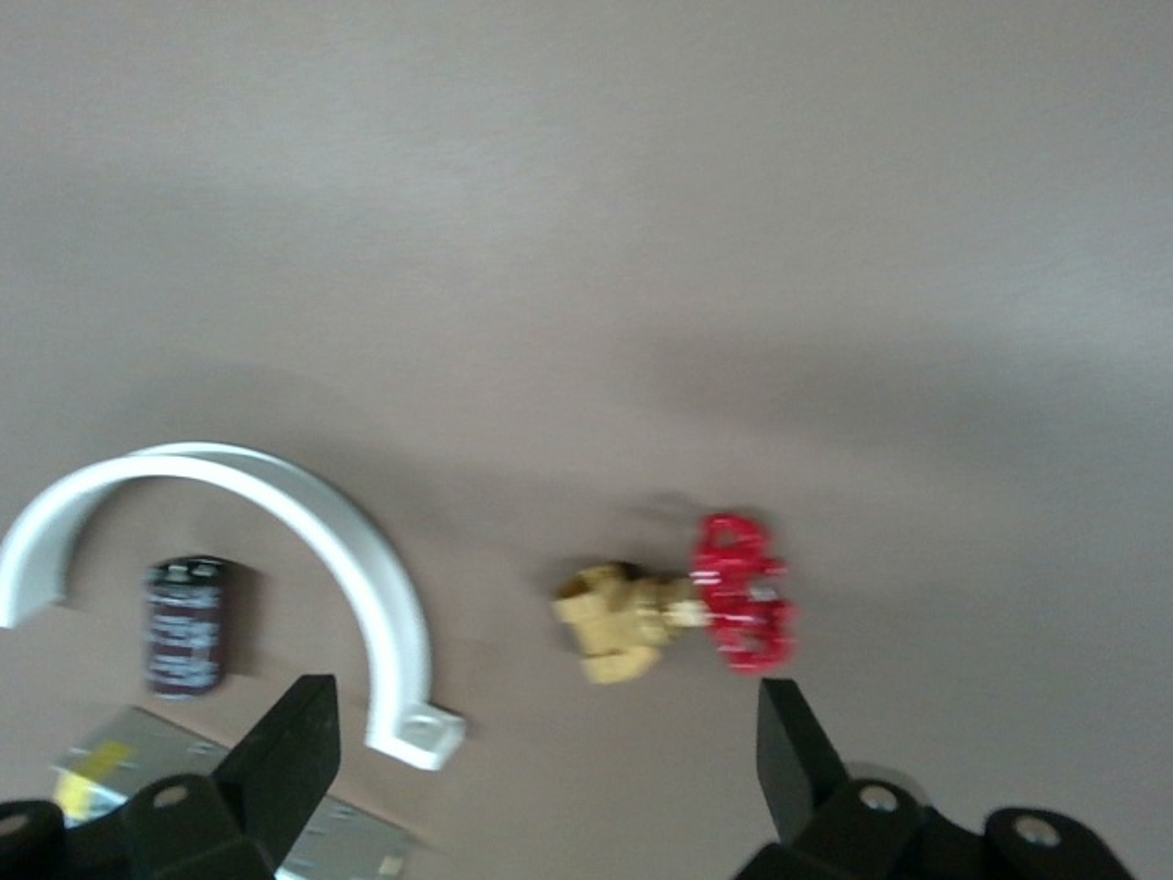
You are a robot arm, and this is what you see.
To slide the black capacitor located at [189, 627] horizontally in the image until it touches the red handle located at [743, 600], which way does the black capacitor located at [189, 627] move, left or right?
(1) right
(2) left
(1)
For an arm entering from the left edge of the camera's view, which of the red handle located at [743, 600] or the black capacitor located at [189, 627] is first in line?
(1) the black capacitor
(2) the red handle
(1)
